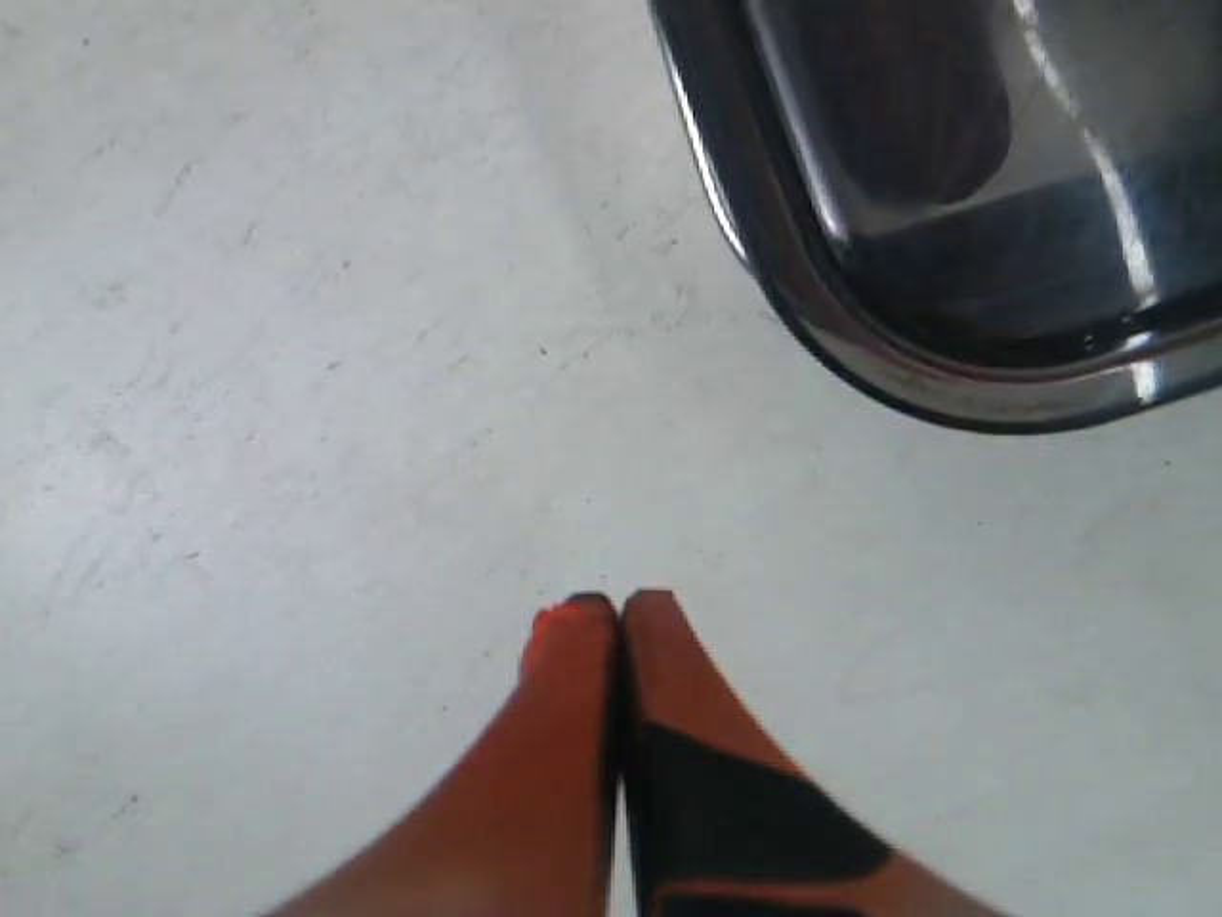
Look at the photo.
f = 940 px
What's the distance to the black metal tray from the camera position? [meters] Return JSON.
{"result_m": 0.202}

